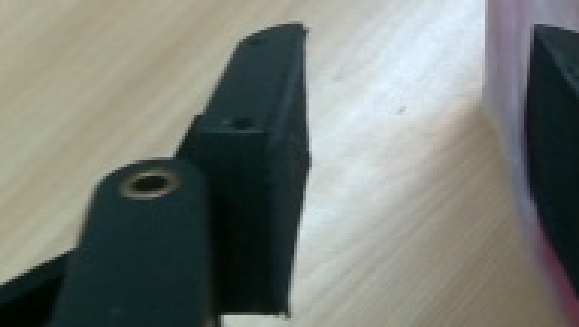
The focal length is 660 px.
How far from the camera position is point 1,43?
0.367 m

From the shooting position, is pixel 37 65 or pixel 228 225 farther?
pixel 37 65

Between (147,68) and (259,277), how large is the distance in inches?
11.19

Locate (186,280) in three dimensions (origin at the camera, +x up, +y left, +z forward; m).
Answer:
(-0.011, 0.009, 0.064)

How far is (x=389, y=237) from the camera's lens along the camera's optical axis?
1.055 feet

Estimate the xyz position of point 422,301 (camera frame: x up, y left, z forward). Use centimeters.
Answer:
(-6.5, -6.3, 31.4)

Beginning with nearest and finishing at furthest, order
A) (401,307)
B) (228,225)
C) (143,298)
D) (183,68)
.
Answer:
(143,298) < (228,225) < (401,307) < (183,68)

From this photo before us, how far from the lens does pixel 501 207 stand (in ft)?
1.047

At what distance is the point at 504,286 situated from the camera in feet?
1.021

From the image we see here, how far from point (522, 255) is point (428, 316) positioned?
0.177 feet

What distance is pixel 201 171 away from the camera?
0.082 m

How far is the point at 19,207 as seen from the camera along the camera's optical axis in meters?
0.345

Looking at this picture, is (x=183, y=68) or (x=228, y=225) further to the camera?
(x=183, y=68)

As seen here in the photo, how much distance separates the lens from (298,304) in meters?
0.320

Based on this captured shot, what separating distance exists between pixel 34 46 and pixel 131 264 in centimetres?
32.9

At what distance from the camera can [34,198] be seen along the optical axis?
345mm

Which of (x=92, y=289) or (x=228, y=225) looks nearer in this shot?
(x=92, y=289)

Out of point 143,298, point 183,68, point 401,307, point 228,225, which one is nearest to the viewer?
point 143,298

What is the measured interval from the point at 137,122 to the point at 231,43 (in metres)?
0.063

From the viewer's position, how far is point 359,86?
0.341 metres

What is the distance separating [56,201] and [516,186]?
0.747 ft

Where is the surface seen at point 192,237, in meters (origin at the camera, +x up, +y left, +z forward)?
(-0.007, 0.010, 0.070)

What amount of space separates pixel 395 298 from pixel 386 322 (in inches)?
0.46
